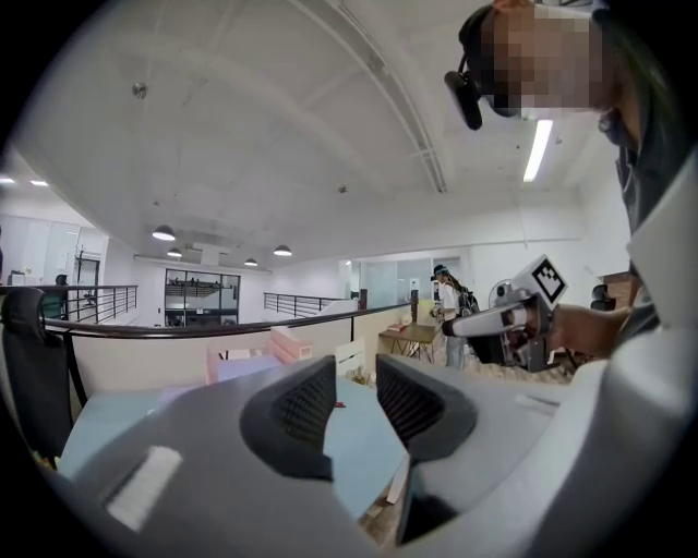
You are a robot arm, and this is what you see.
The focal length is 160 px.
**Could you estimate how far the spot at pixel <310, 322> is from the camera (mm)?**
1135 mm.

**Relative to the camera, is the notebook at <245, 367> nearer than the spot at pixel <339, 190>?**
Yes.

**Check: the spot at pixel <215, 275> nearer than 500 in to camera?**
Yes.

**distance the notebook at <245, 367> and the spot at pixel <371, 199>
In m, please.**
4.43 m.

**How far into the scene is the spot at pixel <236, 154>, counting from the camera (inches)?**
85 in.

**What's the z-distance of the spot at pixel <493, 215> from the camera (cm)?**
262 cm.

